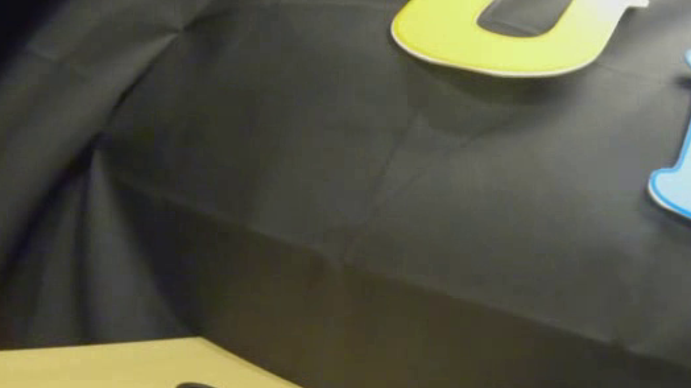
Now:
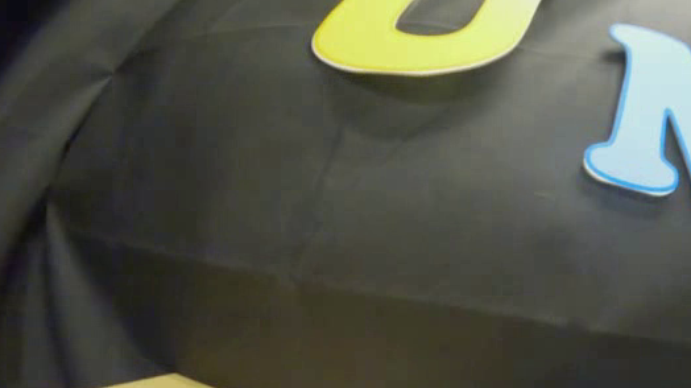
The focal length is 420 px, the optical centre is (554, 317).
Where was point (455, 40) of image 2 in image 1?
[535, 44]
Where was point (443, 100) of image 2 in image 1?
[516, 103]
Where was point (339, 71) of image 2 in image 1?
[417, 60]
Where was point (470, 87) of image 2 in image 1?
[543, 94]
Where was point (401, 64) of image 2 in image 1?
[480, 61]
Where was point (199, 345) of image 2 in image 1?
[232, 312]
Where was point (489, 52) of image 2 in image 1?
[569, 61]
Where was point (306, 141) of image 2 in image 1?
[373, 126]
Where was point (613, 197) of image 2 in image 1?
[671, 223]
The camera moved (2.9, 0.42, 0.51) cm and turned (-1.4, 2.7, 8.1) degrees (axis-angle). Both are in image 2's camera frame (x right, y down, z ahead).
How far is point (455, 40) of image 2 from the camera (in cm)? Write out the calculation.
Same point in image 1: (535, 44)
Lens distortion: too large to triangulate
Estimated depth ≈ 44.1 cm
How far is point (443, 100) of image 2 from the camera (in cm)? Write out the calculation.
Same point in image 1: (516, 103)
Lens distortion: too large to triangulate
Estimated depth ≈ 46.1 cm
